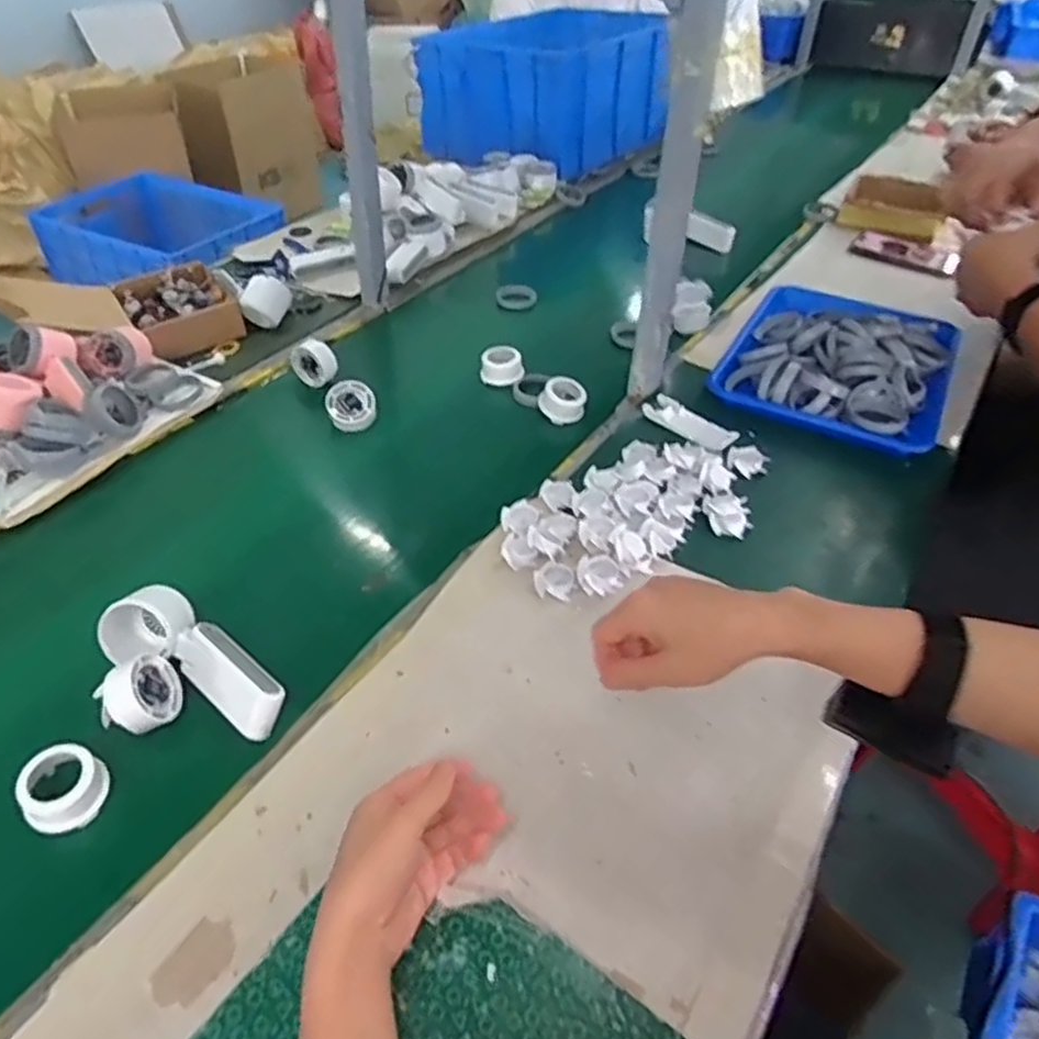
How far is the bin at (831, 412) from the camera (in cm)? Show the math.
Opposite edges: (714, 366), (942, 420)
Physical size ≈ 28.9 cm
Size in the image = √((942 - 714)² + (420 - 366)²) = 234 px
Focal length ≈ 750 px
Distance from the camera = focal length × physical size / size in the image = 750 × 28.9 / 234 = 92.6 cm
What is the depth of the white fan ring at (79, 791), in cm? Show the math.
Opposite edges: (14, 789), (110, 789)
Physical size ≈ 6.7 cm
Size in the image = 110 - 14 = 96 px
Distance from the camera = focal length × physical size / size in the image = 750 × 6.7 / 96 = 52.3 cm
